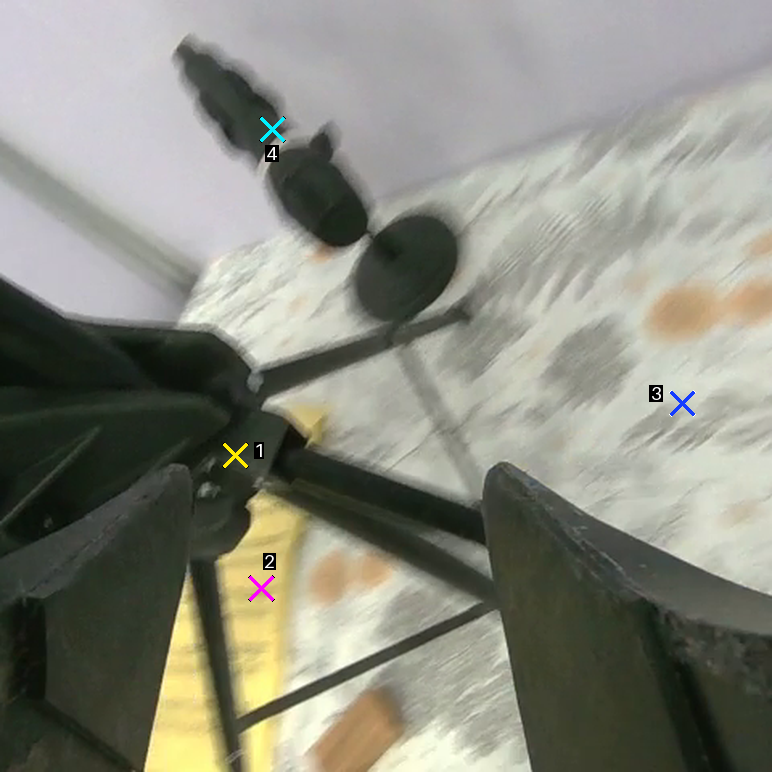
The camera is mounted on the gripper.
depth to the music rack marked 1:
8.2 inches
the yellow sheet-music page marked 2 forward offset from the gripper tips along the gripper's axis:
5.7 inches
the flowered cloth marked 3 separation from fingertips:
11.8 inches
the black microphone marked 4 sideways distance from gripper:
left: 1.6 inches
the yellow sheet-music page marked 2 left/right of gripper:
left
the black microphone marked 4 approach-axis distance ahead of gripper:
11.8 inches
